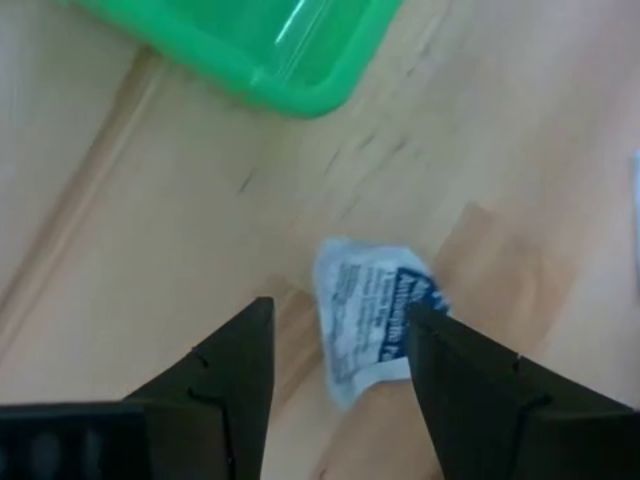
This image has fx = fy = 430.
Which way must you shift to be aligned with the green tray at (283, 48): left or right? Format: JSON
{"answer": "left"}
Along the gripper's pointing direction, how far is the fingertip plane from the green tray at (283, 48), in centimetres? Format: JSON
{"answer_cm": 3.6}
